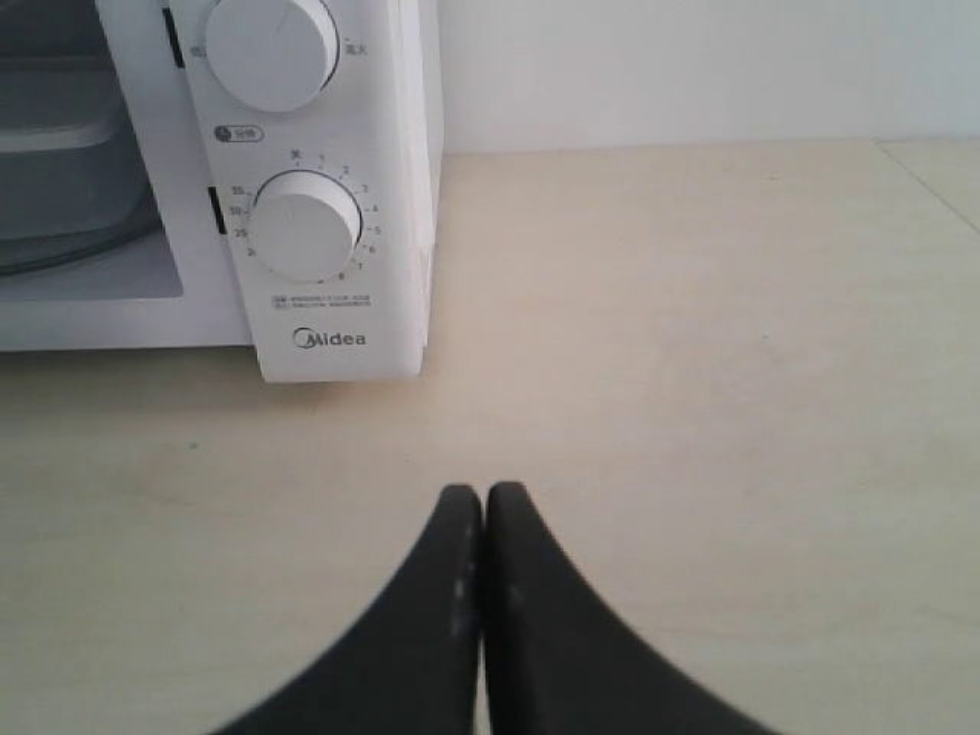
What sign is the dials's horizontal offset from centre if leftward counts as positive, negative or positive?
positive

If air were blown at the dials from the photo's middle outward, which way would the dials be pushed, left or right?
left

